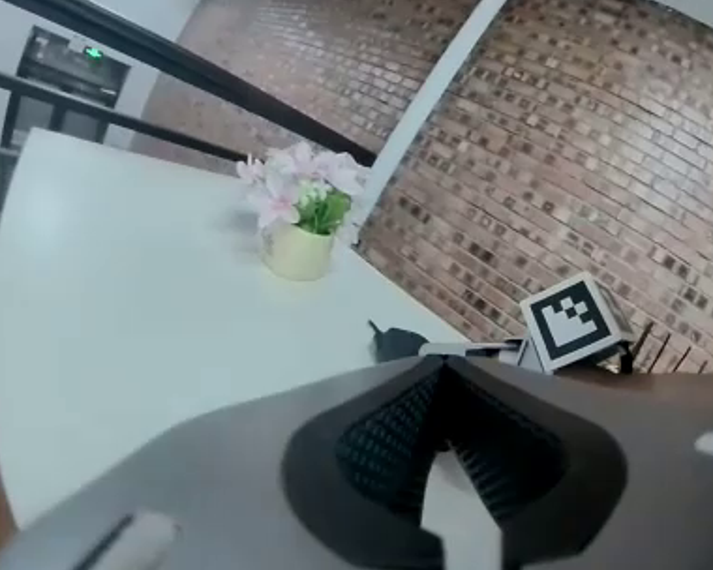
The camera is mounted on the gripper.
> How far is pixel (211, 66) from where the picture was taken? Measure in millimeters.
650
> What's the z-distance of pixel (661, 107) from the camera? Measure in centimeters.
53.9
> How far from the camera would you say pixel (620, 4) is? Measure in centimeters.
50.1
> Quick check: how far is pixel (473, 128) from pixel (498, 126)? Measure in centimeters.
11.2
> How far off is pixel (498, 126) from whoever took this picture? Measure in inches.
38.1
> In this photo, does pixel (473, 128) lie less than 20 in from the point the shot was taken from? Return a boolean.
False
